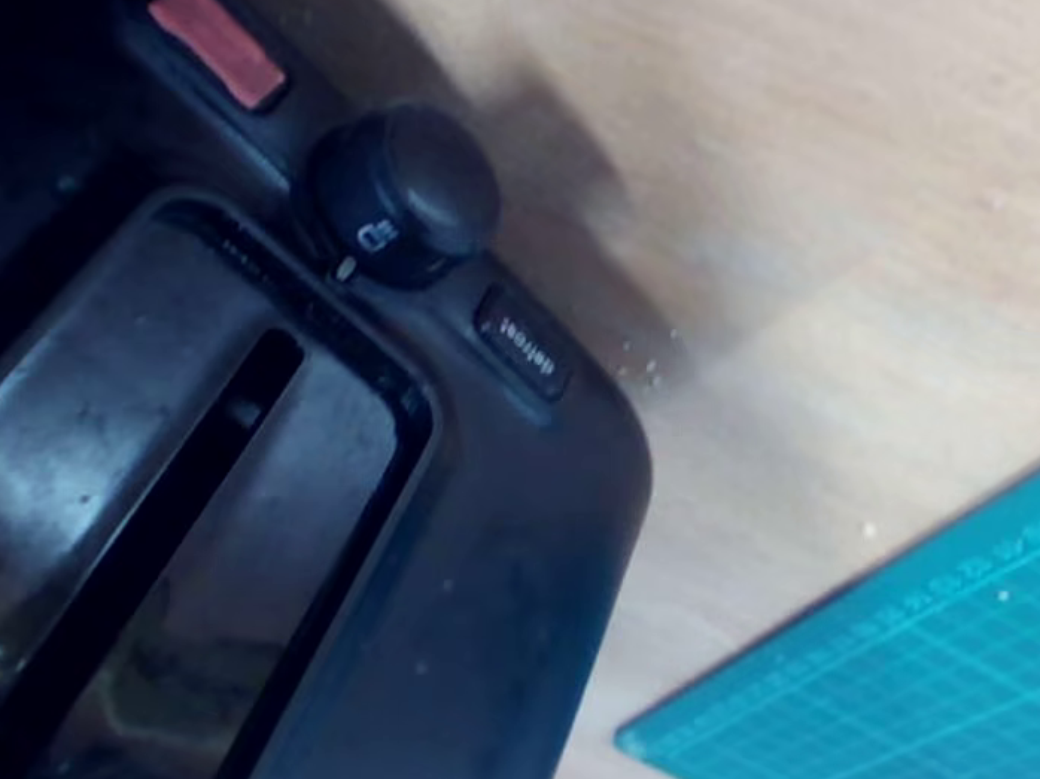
What's the depth of the round knob at <403, 192> in this frame, in cm? Reply in plain English.
=> The camera is 23.9 centimeters from the round knob at <403, 192>.
How broad is the round knob at <403, 192>, in cm? Reply in plain English.
=> Somewhere near 4.1 centimeters.
